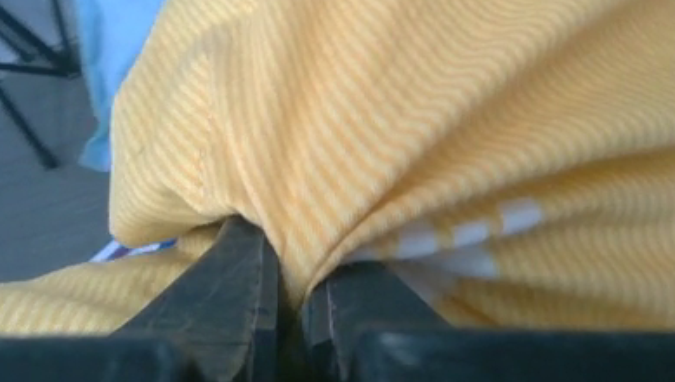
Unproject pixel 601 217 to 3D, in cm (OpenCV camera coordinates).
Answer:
(4.4, 0.4, 12.8)

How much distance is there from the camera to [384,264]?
0.106m

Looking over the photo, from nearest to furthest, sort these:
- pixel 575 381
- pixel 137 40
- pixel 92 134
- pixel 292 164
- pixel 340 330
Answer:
pixel 575 381, pixel 340 330, pixel 292 164, pixel 137 40, pixel 92 134

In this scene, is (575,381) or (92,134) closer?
(575,381)

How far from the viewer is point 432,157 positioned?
0.116 meters

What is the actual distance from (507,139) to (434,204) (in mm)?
19

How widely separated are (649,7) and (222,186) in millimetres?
87

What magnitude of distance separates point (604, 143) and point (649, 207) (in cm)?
1.5

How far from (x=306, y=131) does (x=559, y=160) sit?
0.041 m

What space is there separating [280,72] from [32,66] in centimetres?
92.3

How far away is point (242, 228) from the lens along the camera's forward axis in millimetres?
116

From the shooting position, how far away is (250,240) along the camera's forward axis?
0.111 m

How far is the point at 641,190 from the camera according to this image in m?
0.130

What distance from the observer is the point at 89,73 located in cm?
82.3

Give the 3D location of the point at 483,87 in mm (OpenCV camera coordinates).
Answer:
(23, -17, 119)

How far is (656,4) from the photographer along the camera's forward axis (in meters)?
0.140

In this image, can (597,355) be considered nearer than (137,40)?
Yes

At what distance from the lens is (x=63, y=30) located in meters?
0.940

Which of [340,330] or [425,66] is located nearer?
[340,330]

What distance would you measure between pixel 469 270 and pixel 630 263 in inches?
1.19

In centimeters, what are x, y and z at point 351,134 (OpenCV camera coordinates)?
(0.2, -0.9, 11.2)

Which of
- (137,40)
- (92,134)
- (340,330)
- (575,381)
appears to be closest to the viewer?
(575,381)

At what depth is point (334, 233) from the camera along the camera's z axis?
10.5cm
